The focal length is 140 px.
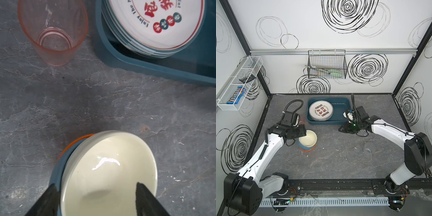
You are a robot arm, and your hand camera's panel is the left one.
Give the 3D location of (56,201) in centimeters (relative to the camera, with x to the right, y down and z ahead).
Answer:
(-3.3, 5.6, 8.4)

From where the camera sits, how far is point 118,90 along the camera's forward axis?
10.28 inches

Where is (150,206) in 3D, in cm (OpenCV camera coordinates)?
(2.1, 4.7, 7.2)

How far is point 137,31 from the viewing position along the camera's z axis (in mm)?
234

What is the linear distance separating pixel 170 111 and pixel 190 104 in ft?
0.191

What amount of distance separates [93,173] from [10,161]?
0.413ft

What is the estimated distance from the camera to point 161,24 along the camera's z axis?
261mm

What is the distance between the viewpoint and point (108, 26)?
0.765 ft

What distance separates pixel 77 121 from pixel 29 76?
0.101m

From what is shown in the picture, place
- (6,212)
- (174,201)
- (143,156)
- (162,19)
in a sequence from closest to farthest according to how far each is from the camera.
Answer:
1. (143,156)
2. (6,212)
3. (162,19)
4. (174,201)

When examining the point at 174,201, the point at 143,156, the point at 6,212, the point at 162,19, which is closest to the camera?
the point at 143,156

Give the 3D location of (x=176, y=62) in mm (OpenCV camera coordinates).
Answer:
(145, -91, 308)

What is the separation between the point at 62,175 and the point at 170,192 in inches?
10.46

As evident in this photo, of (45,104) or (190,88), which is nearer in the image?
(45,104)

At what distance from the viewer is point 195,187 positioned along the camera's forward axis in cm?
32.3

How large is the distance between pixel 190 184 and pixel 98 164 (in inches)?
10.04

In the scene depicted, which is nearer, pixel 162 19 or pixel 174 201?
pixel 162 19

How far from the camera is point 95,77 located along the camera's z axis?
9.65 inches

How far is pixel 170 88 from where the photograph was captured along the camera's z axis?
0.305 meters

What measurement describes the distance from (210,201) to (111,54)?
1.286 ft

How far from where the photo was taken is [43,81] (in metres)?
0.213

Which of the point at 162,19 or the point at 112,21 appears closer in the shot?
the point at 112,21

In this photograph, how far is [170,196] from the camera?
29.6cm
